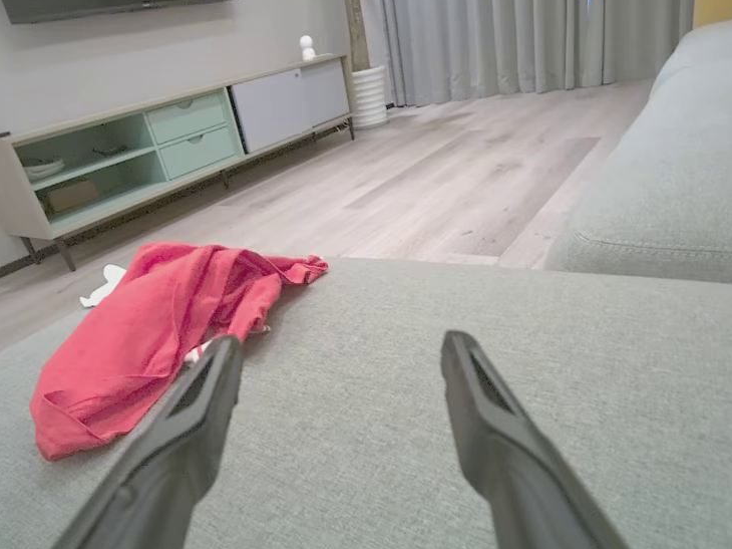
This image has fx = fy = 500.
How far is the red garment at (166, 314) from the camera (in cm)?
32.8
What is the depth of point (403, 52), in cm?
362.7
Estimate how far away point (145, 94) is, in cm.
229.3
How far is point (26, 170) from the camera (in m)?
1.765
